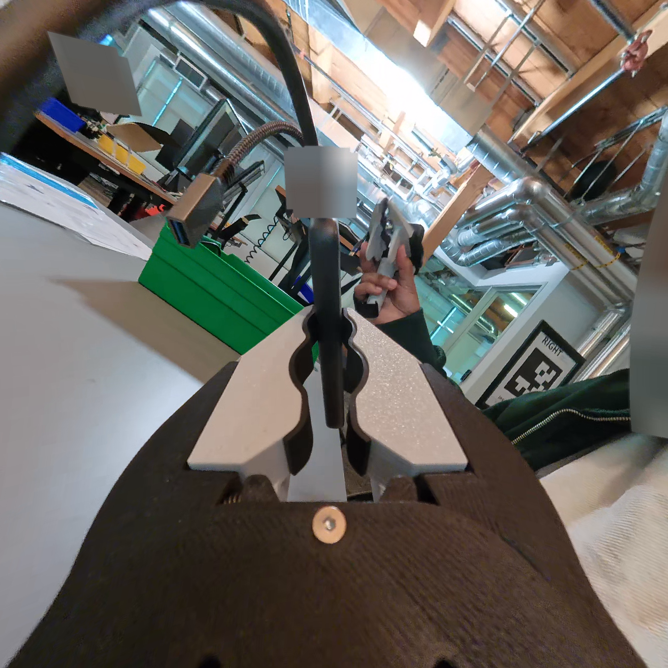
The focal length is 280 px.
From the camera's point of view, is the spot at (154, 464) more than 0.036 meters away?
yes
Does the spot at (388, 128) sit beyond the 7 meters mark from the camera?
no
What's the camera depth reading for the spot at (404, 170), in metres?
Estimated at 4.23 meters.
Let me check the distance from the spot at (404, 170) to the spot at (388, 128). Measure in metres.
It's about 0.79 meters.
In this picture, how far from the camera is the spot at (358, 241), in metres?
Roughly 1.74 meters.
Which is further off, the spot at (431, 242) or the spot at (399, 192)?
I think the spot at (399, 192).
